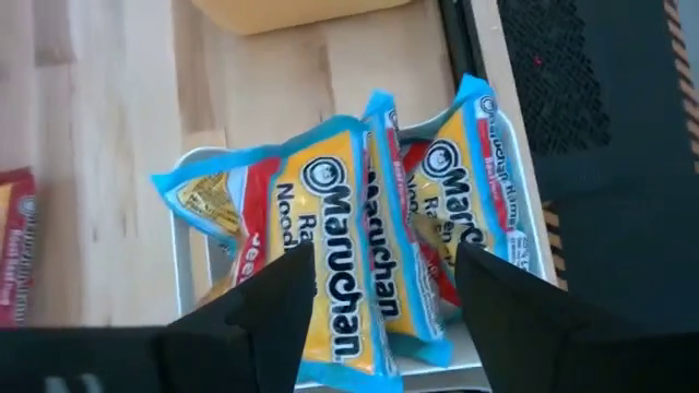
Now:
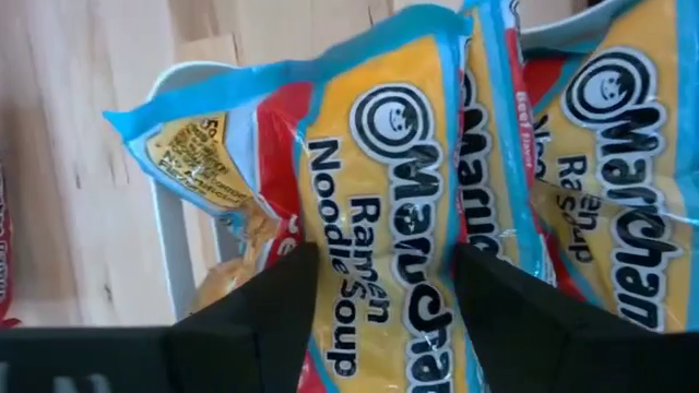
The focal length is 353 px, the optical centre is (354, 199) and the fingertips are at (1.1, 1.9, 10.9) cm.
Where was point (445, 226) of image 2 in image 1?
[355, 231]
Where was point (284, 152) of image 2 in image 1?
[261, 191]
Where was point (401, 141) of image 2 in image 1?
[328, 184]
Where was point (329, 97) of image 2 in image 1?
[289, 163]
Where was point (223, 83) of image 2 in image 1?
[225, 157]
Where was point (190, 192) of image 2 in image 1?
[204, 219]
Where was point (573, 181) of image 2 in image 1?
[433, 212]
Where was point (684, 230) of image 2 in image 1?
[489, 236]
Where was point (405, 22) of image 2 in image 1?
[332, 125]
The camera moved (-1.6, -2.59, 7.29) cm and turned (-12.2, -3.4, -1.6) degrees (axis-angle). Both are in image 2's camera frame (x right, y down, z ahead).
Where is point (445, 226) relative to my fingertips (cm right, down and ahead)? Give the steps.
Match in image 1: (355, 231)
Lens distortion: small
Corrected for the turn = (355, 231) rotated by (12.2, 3.4, 1.6) degrees = (376, 156)
Shift in y = 156 - 226 = -70 px
Pixels from centre = 156 - 199 = -43 px
Depth = (focal length * move down - pixels from centre * move ahead) / shift = (353 * (-2.59) - (-43) * 7.29) / (-70) = (-914.27 - (-313.47)) / (-70) = -600.8 / (-70) = 8.6 cm
Right of the camera = (x - centre x) * depth / focal length = (445 - 354) * 8.6 / 353 = 2.2 cm
Down from the camera = (y - centre y) * depth / focal length = (226 - 199) * 8.6 / 353 = 0.7 cm
Offset = (right, down, depth) - fingertips = (2.2, 0.7, 8.6) - (1.1, 1.9, 10.9) = (1.1, -1.2, -2.3) cm
Between the fingers? no
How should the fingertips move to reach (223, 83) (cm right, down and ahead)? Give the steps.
Match in image 1: (225, 157)
Lens distortion: small
Corrected for the turn = (225, 157) rotated by (12.2, 3.4, 1.6) degrees = (245, 76)
Shift in x = 245 - 223 = 22 px
Pixels from centre = 245 - 354 = -109 px
Depth = (focal length * move right - pixels from centre * move ahead) / shift = (353 * (-1.6) - (-109) * 7.29) / 22 = (-564.8 - (-794.61)) / 22 = 229.81 / 22 = 10.4 cm
Right of the camera = (x - centre x) * depth / focal length = (223 - 354) * 10.4 / 353 = -3.9 cm
Down from the camera = (y - centre y) * depth / focal length = (83 - 199) * 10.4 / 353 = -3.4 cm
Offset = (right, down, depth) - fingertips = (-3.9, -3.4, 10.4) - (1.1, 1.9, 10.9) = (-5.0, -5.3, -0.5) cm
Between the fingers? no
